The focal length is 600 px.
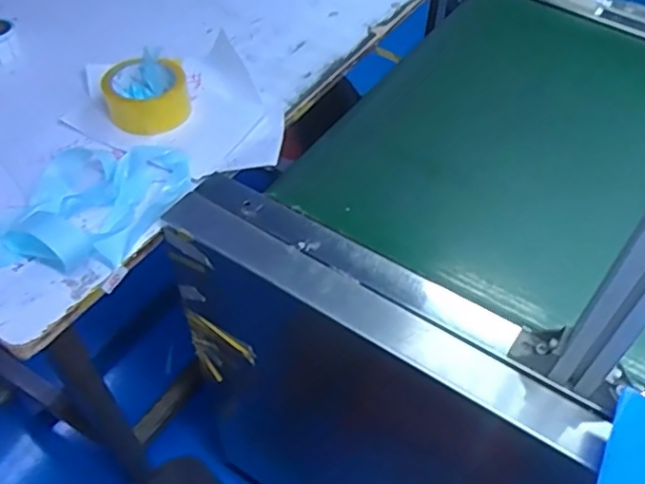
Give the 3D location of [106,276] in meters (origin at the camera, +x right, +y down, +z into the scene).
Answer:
(-0.216, 0.035, 0.622)

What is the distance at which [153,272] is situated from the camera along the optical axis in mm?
1398

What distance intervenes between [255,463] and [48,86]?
777 mm

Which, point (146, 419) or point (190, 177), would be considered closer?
point (190, 177)

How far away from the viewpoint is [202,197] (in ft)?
2.208

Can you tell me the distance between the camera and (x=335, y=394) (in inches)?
47.03

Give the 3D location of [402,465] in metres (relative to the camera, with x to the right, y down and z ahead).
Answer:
(0.157, 0.434, 1.159)

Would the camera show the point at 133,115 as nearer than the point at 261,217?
No

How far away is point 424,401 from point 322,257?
643mm

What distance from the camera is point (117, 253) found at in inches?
24.97

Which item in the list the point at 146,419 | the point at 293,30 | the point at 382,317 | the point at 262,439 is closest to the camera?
the point at 382,317

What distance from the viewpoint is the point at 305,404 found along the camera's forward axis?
47.31 inches

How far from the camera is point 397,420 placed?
1.167m

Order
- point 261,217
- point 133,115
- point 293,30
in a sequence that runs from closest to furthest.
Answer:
point 261,217 → point 133,115 → point 293,30

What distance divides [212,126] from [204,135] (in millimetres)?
18

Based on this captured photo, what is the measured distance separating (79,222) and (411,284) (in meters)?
0.359

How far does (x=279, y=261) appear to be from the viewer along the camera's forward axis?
619 mm

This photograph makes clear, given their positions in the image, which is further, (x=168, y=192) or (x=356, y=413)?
(x=356, y=413)

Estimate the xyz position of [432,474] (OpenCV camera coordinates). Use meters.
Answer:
(0.212, 0.446, 1.143)

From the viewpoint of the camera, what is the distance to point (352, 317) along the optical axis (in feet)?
1.899

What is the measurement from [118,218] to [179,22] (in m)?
0.470

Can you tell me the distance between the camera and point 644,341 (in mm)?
762

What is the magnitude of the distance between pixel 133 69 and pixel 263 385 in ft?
2.162
